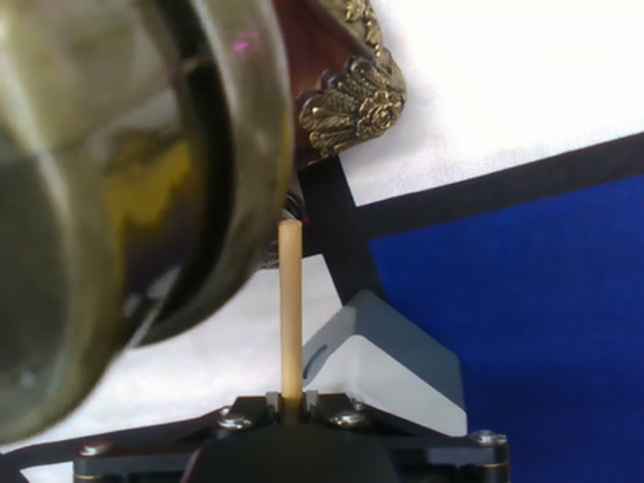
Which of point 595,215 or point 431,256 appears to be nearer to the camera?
point 595,215

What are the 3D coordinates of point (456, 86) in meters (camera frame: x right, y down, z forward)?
(0.061, -0.070, 0.277)

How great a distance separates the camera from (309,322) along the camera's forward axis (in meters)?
0.355

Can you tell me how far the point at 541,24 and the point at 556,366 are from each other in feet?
0.609

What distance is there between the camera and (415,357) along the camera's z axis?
1.045ft

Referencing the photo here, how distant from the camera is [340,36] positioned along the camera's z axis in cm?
23.2

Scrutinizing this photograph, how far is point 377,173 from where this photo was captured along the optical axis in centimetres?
30.4

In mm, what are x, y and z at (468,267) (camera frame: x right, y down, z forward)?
(77, 14, 322)

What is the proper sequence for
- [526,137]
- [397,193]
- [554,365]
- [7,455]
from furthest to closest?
[7,455]
[554,365]
[397,193]
[526,137]

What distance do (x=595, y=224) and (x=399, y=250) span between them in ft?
0.312

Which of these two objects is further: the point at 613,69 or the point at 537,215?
the point at 537,215

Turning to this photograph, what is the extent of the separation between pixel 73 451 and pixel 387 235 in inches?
11.72

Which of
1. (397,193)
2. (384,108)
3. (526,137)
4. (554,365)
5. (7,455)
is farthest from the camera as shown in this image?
(7,455)

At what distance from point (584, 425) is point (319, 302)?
0.559 feet

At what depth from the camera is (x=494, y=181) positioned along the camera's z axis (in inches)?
11.69

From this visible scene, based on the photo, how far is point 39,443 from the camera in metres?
0.445

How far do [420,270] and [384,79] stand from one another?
0.117 m

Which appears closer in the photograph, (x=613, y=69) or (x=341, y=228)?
(x=613, y=69)

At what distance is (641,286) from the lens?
12.28 inches

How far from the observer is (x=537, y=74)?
270 millimetres

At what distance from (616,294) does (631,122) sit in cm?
9.1

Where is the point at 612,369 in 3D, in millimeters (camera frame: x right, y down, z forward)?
(158, 70, 339)

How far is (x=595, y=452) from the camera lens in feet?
1.212
